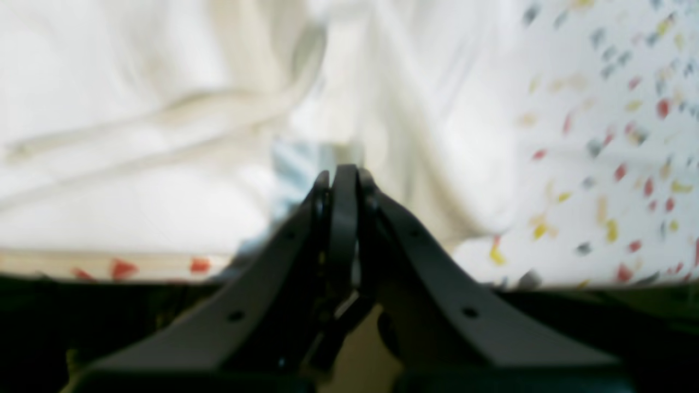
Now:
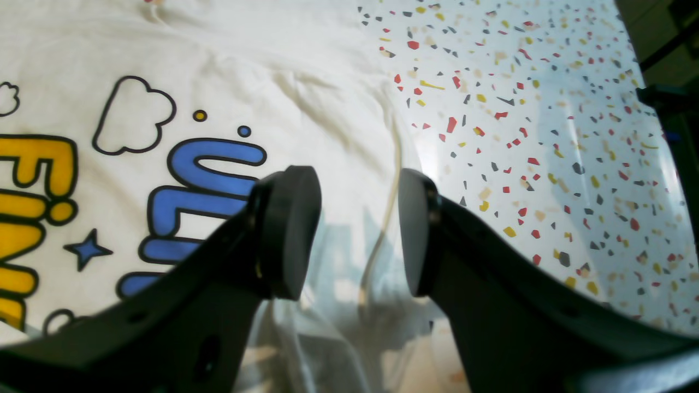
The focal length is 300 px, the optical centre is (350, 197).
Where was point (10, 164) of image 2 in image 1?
out of view
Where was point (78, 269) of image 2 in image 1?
out of view
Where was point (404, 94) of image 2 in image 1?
out of view
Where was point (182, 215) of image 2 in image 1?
out of view
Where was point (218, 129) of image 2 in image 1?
out of view
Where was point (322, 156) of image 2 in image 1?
out of view
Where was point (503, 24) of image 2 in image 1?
out of view
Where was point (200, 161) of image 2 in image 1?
out of view
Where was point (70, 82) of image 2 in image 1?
out of view
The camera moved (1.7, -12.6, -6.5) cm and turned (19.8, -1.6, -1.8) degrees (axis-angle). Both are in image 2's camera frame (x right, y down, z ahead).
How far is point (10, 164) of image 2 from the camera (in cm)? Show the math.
Same point in image 1: out of view, so can't triangulate
Depth by eye ≈ 20.3 cm
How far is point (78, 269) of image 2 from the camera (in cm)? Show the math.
Same point in image 1: out of view, so can't triangulate
Depth by eye ≈ 19.4 cm
